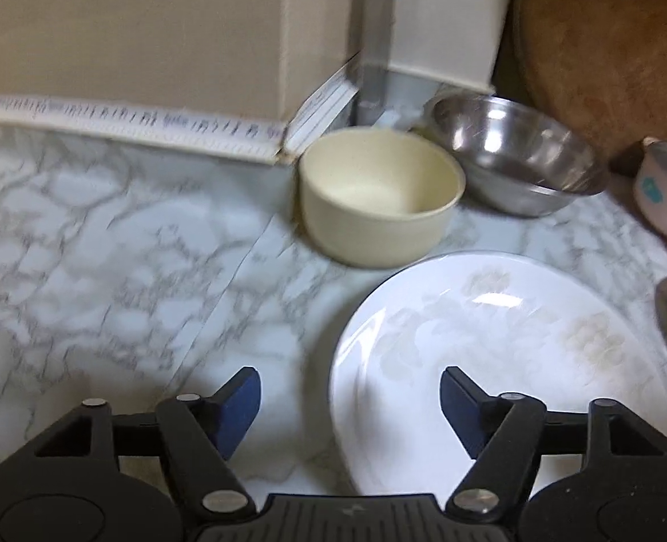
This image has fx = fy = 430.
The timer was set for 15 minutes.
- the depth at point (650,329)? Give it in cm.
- 27.5 centimetres
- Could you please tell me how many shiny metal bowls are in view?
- There is one shiny metal bowl.
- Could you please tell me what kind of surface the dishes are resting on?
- A marble-patterned surface
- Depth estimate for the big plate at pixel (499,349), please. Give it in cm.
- 24.3 centimetres
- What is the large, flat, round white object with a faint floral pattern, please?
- A plate
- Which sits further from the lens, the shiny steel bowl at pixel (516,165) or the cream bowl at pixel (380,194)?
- the shiny steel bowl
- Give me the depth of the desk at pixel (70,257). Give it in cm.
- 28.4 centimetres
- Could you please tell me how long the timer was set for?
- 15 minutes
